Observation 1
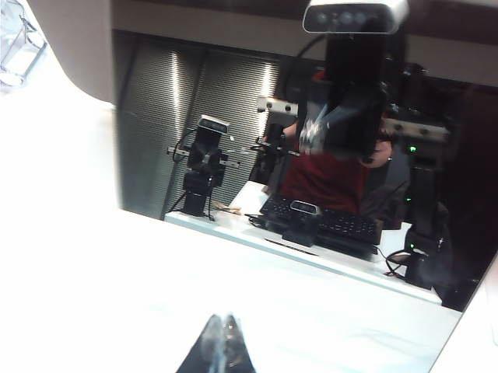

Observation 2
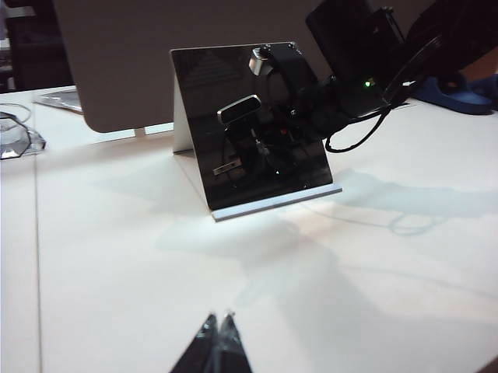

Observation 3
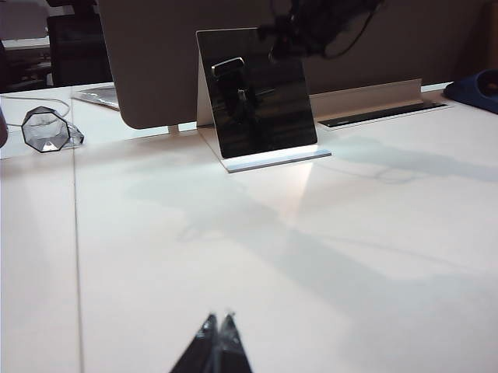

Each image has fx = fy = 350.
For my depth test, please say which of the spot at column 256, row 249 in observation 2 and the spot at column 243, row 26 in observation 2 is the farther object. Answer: spot at column 243, row 26 in observation 2
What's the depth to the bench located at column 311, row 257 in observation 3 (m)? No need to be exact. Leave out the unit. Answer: 0.37
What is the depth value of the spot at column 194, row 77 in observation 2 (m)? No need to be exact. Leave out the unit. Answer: 0.46
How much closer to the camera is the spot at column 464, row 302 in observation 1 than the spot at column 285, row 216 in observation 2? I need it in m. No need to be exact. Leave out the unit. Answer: 0.18
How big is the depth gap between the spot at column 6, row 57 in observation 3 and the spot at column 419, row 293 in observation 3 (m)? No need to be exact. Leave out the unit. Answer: 1.83
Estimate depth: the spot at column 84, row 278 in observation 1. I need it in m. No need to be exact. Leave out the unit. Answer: 0.29
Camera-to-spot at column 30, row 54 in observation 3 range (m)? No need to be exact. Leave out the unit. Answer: 2.50
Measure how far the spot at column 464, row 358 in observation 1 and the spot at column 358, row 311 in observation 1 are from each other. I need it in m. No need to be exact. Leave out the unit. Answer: 0.07
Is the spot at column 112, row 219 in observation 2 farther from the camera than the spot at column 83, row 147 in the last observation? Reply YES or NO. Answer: NO
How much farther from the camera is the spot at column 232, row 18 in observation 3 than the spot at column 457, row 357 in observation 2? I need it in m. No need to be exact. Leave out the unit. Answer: 0.40
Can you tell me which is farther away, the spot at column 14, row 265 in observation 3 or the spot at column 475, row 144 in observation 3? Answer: spot at column 475, row 144 in observation 3
